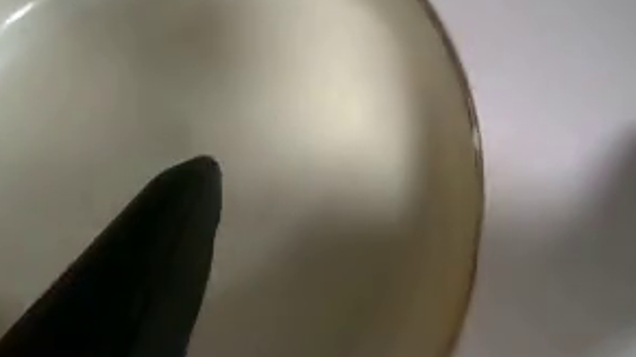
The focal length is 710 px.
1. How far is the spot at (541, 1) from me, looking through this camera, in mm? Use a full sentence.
From the viewpoint of this photo, the spot at (541, 1) is 196 mm away.
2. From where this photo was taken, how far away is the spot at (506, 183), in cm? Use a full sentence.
From where the picture was taken, the spot at (506, 183) is about 19.0 cm away.
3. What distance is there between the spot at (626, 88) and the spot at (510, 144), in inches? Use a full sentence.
The spot at (626, 88) and the spot at (510, 144) are 1.4 in apart.
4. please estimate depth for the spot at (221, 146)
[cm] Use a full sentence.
The spot at (221, 146) has a depth from the camera of 17.8 cm.
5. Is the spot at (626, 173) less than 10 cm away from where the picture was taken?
nope
